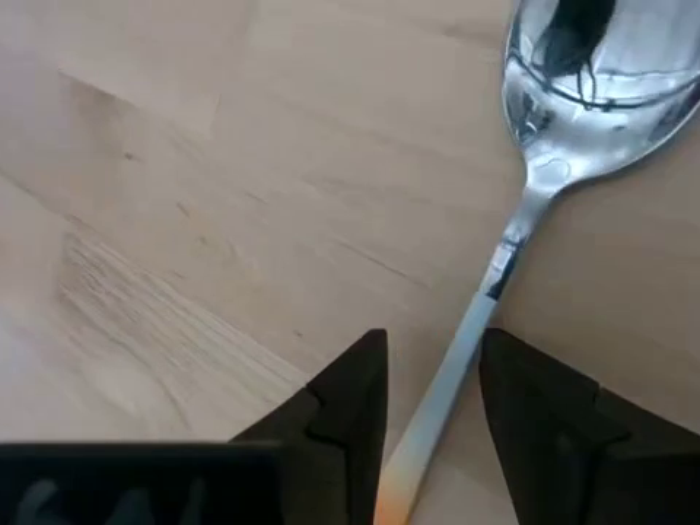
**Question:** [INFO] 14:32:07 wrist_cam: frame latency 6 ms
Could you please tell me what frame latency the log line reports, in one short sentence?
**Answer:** The log line reports a frame latency of 6 ms.

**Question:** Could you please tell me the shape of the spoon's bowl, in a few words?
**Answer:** A rounded oval

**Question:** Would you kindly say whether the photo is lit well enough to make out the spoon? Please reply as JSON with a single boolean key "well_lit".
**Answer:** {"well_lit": true}

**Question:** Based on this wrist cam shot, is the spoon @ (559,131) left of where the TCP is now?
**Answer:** nope

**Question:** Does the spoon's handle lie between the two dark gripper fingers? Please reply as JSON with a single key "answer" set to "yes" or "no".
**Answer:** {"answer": "yes"}

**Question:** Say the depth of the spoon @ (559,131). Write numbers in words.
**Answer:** eight centimetres

